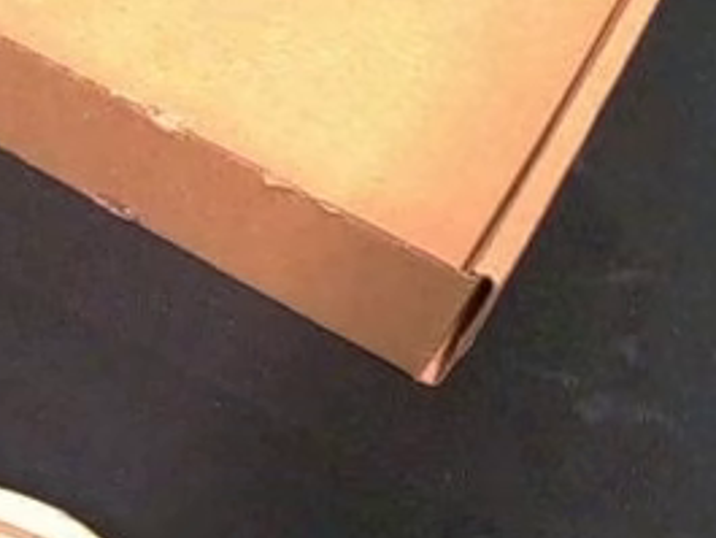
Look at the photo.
Looking at this photo, what's the depth of point <206, 533>, in millimetres? Answer in JSON.
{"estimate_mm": 199}
Depth reading at point <131, 350>, in millimetres? Answer in JSON.
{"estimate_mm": 217}
What's the camera's distance to point <90, 323>, in millimetres? Answer in JSON.
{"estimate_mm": 219}
Depth of point <630, 163> from the viewer, in millimetres? Answer in JSON.
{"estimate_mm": 275}
